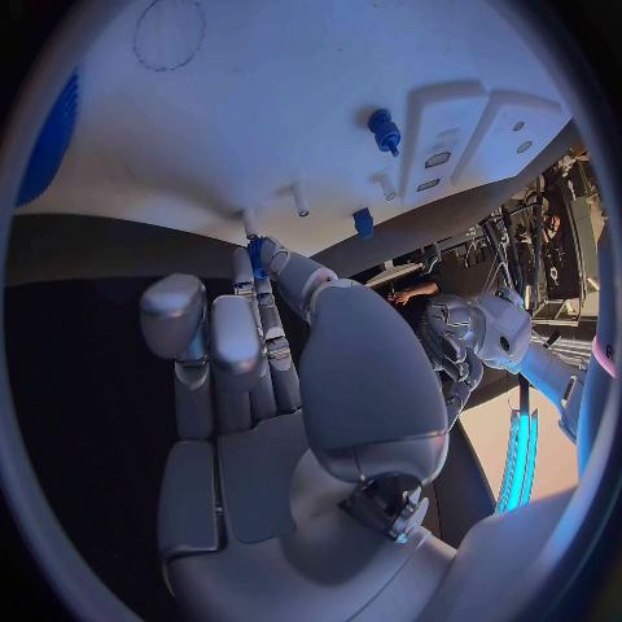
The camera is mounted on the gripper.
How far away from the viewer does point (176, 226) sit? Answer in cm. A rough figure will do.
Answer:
Somewhere near 10 centimetres.
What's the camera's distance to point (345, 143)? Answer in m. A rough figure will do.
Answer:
It's about 0.08 metres away.
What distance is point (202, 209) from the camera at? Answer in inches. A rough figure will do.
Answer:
4 inches or so.
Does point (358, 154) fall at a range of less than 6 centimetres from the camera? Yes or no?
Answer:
No.
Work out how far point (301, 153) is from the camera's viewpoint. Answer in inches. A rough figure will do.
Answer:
Estimated at 3 inches.
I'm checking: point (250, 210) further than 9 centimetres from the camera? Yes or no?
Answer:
Yes.
